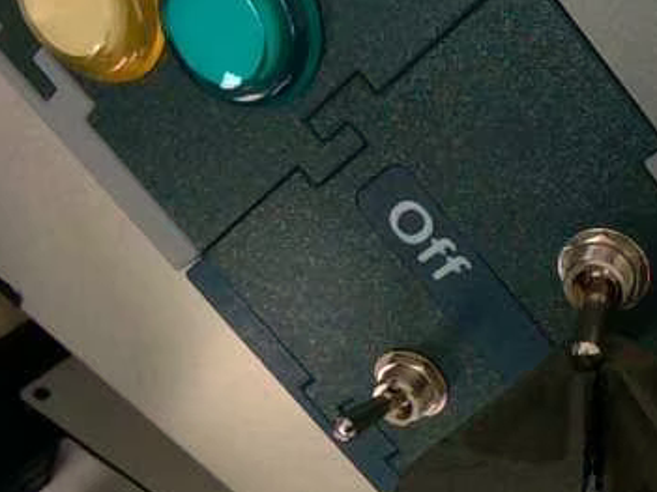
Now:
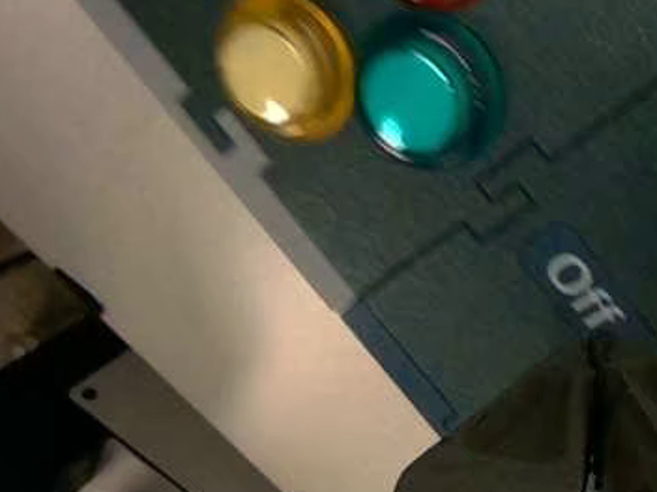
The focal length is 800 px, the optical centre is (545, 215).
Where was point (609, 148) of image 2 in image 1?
[439, 78]
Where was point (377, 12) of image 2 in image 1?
out of view
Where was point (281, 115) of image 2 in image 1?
[92, 51]
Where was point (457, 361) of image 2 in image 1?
[308, 322]
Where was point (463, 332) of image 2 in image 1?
[310, 289]
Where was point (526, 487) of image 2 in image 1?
on the gripper
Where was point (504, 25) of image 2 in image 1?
out of view
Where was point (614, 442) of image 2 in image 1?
on the gripper
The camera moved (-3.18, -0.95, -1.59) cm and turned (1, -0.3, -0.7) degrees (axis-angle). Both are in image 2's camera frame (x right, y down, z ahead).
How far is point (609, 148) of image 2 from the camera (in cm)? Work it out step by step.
In image 1: (439, 78)
Lens distortion: small
Without the rotation = (439, 78) rotated by (-1, 0.3, 0.7) degrees = (445, 91)
Disparity in x = 445 − 609 = -164 px
Pixels from centre = 445 − 545 = -100 px
Depth = (focal length × move right − pixels from centre × move ahead) ÷ disparity = (800 × (-3.18) − (-100) × (-1.59)) ÷ (-164) = (-2544 − 159) ÷ (-164) = -2703 ÷ (-164) = 16.5 cm
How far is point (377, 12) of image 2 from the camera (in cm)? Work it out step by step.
In image 1: out of view, so can't triangulate
Depth ≈ 16.7 cm
